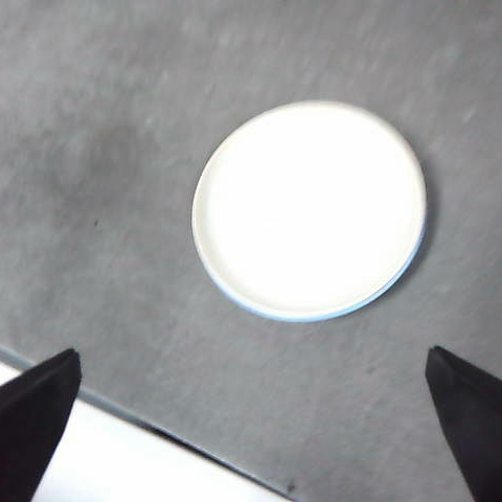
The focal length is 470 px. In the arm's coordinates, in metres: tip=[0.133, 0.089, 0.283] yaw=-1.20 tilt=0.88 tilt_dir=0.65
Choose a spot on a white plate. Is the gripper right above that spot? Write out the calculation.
White plate: pixel (309, 214)
Going straight down, the gripper lands at: (365, 445)
Gap right in the image ≈ -0.031 m
Gap up in the image ≈ 0.199 m
Image right, in the arm's axes = (cos(yaw), sin(yaw)) = (cos(-1.20), sin(-1.20)) = (0.362, -0.932)
Image up, in the arm's axes = (-sin(yaw), cos(yaw)) = (0.932, 0.362)
Move = gap right × image right + gap up × image up = -0.031 × (0.362, -0.932) + 0.199 × (0.932, 0.362) = (0.174, 0.101) m
New position = tip + move = (0.133, 0.089) + (0.174, 0.101) = (0.307, 0.190) m
Distance to move = √(0.174² + 0.101²) = 0.201 m
Lined up (within 0.02 m)? 0.201 ≥ 0.02, so no
